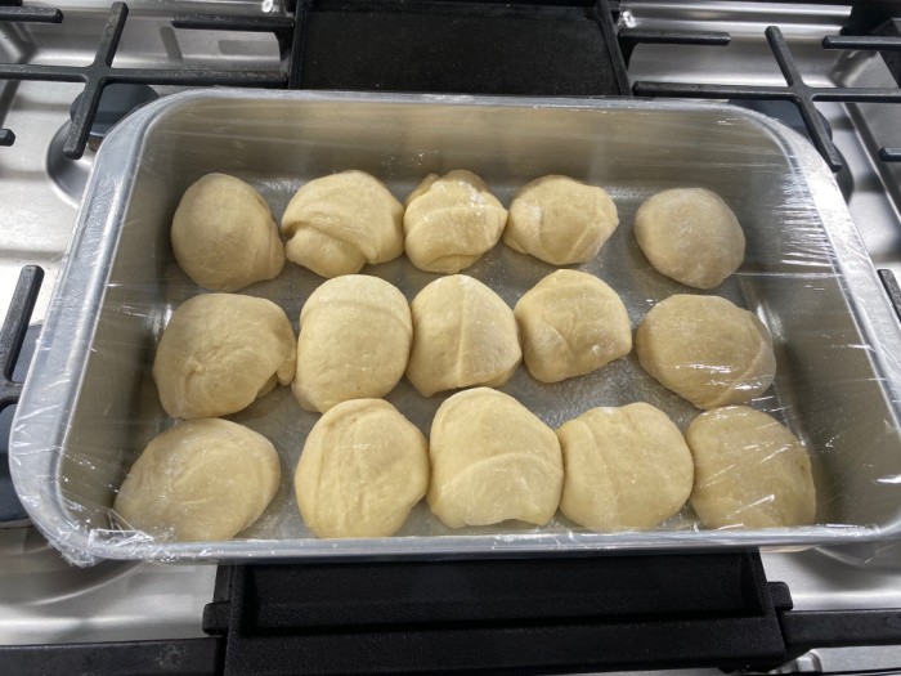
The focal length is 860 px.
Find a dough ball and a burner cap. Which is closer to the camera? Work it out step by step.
Dough ball: at (200, 482), depth ≈ 36.6 cm
Burner cap: at (115, 107), depth ≈ 45.9 cm
Depths: 36.6 < 45.9
Closer to the camera: dough ball
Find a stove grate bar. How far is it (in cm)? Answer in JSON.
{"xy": [668, 39], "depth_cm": 48.4}
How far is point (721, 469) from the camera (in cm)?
38.8
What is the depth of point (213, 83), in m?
0.443
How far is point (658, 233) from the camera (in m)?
0.452
